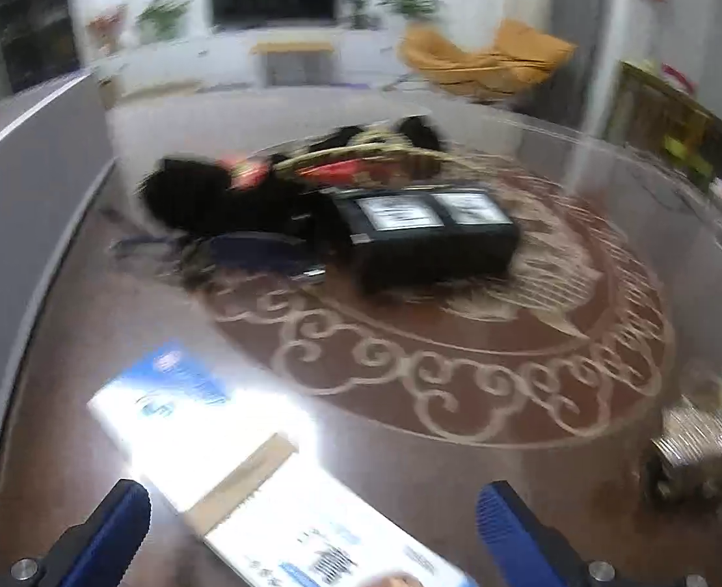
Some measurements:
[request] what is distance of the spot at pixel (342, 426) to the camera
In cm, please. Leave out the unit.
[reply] 15.1
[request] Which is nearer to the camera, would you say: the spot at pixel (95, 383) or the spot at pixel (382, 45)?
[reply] spot at pixel (95, 383)
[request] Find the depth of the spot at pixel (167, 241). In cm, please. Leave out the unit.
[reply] 23.5
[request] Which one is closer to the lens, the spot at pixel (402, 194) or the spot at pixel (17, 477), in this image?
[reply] spot at pixel (17, 477)
